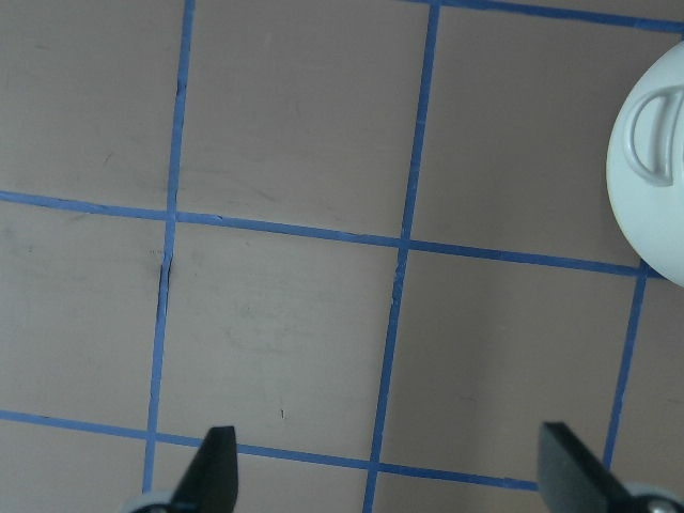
deeper of point (570, 490) and point (77, 317):
point (77, 317)
point (360, 79) z distance from camera:
48.4 centimeters
point (658, 169) or point (448, 242) in front:
point (658, 169)
point (83, 243) depth (from camera):
51.0 centimeters
est. distance point (570, 490) to point (658, 169):
33.8 centimeters
point (448, 242) ↔ point (77, 317) distance:
39.3 centimeters
